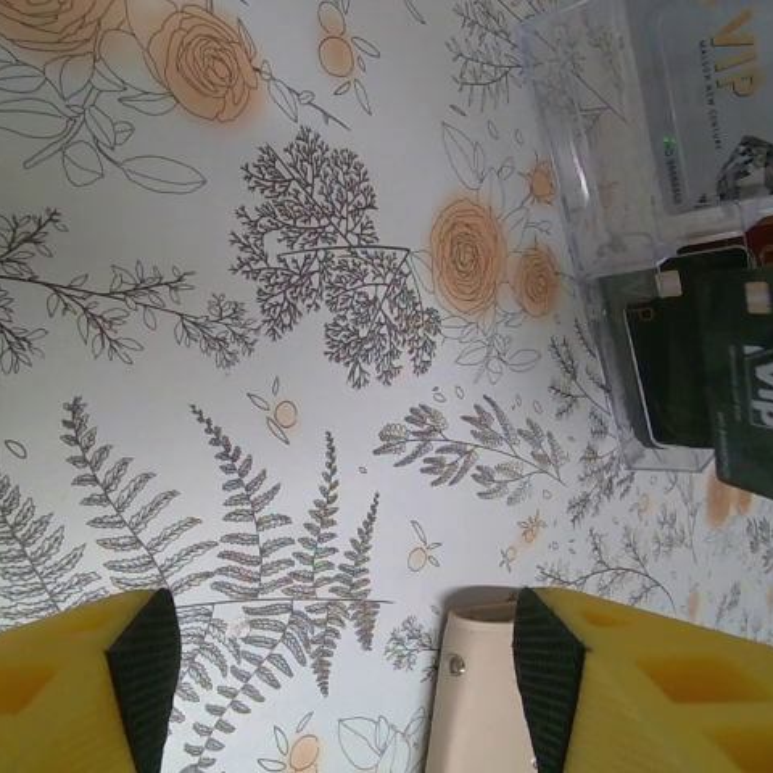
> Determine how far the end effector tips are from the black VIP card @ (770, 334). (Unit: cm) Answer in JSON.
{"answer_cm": 20.9}
